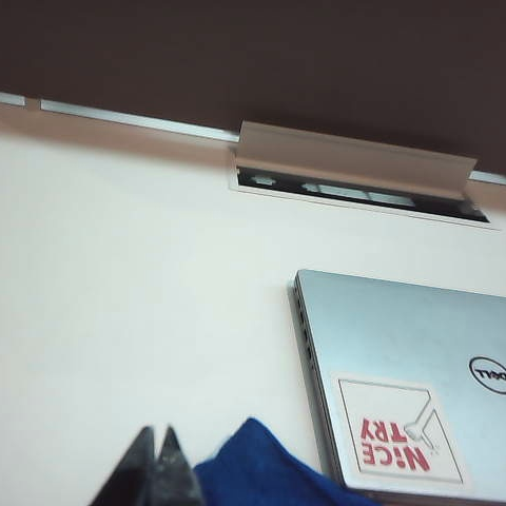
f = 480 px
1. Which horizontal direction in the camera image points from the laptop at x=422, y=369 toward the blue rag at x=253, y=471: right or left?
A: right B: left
B
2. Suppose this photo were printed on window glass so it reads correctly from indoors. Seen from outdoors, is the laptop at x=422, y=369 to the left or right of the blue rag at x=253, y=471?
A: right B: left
B
